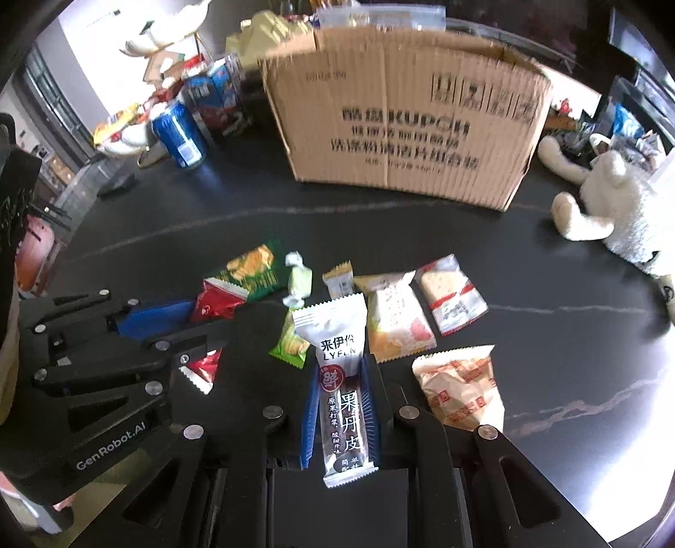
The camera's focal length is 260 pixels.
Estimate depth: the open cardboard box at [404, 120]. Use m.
0.183 meters
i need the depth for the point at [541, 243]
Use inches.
8.4 inches
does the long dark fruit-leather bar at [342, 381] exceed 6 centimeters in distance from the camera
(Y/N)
Y
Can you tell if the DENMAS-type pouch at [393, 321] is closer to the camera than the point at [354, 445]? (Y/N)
N
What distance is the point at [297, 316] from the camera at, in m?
0.115 meters
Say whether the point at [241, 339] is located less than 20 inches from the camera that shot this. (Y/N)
Y
